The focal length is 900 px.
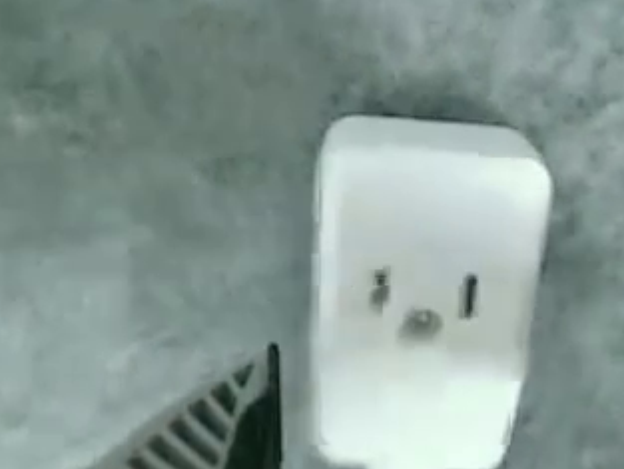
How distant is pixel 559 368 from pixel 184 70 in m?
0.076

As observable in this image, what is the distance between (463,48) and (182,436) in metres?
0.065

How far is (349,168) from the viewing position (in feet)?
0.368

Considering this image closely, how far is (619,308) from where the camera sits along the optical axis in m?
0.141

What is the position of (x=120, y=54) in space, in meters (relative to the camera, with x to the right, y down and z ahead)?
(-0.027, -0.026, 0.131)

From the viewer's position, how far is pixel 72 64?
0.132 m

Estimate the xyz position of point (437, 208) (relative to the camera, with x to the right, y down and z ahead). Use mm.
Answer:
(16, -3, 115)

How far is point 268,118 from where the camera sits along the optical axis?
13.3 cm

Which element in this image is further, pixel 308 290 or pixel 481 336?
pixel 308 290

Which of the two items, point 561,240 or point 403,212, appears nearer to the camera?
point 403,212

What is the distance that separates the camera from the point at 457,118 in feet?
0.429

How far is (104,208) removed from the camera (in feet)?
0.463

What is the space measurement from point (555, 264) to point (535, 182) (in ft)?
0.095

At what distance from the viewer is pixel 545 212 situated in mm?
116

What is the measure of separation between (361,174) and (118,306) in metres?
0.055

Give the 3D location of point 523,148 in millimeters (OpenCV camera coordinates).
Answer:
(28, -11, 118)

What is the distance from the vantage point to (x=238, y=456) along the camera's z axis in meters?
0.104

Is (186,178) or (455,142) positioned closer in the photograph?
(455,142)

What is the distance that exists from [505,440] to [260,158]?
0.180ft

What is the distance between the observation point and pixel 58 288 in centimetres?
14.7

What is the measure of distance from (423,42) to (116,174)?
0.050 meters
